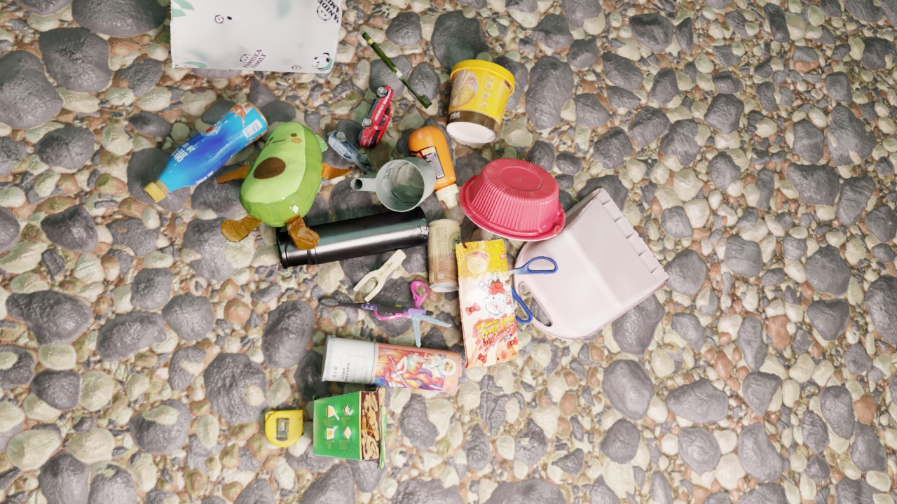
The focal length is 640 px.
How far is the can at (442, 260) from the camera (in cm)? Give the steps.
Edge pixels: (445, 219), (441, 292)
Actual size across the line of sight ≈ 12.6 cm
Size in the image = √((445 - 441)² + (292 - 219)²) = 73 px
Distance from the camera = focal length × actual size / size in the image = 640 × 12.6 / 73 = 110.5 cm
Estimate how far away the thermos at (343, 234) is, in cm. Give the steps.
Edge pixels: (278, 251), (428, 227)
Actual size across the line of sight ≈ 25.3 cm
Size in the image = √((428 - 278)² + (251 - 227)²) = 152 px
Distance from the camera = focal length × actual size / size in the image = 640 × 25.3 / 152 = 106.5 cm
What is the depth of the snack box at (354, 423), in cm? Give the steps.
Edge pixels: (379, 388), (379, 468)
Actual size across the line of sight ≈ 12.0 cm
Size in the image = 468 - 388 = 80 px
Distance from the camera = focal length × actual size / size in the image = 640 × 12.0 / 80 = 96.0 cm
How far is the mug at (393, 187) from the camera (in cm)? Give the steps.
Edge pixels: (355, 190), (421, 158)
Actual size across the line of sight ≈ 12.3 cm
Size in the image = √((421 - 355)² + (190 - 158)²) = 73 px
Distance from the camera = focal length × actual size / size in the image = 640 × 12.3 / 73 = 107.8 cm
